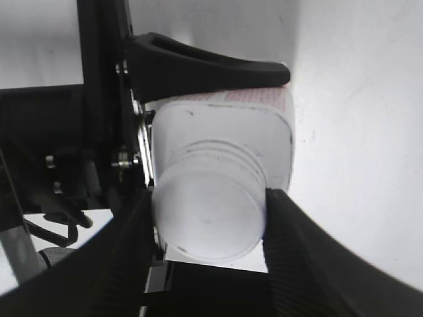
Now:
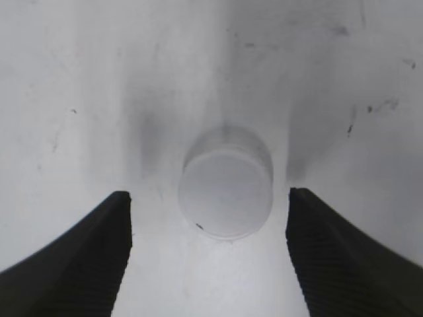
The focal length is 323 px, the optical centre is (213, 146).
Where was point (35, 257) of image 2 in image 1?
on the gripper
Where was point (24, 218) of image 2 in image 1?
[414, 103]
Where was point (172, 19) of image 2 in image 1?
out of view
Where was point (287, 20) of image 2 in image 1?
out of view
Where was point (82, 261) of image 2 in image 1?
on the gripper
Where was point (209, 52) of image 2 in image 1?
out of view
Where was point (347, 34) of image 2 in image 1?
out of view
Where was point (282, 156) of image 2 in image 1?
out of view
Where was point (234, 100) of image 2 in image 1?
out of view
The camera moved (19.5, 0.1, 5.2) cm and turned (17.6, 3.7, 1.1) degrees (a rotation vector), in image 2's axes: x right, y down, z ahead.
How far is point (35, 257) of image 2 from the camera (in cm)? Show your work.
Same point in image 1: it moves with the camera, so can't triangulate
Depth by eye ≈ 7.7 cm
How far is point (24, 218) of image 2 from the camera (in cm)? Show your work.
Same point in image 1: (414, 103)
Lens distortion: small
Corrected for the turn = (414, 103) rotated by (-17.6, -3.7, -1.1) degrees = (387, 199)
Disparity in x = 387 - 24 = 363 px
Pixels from centre = 387 - 213 = 174 px
Depth = (focal length × move right - pixels from centre × move ahead) / disparity = (323 × 19.5 - 174 × 5.2) / 363 = (6298.5 - 904.8) / 363 = 5393.7 / 363 = 14.9 cm
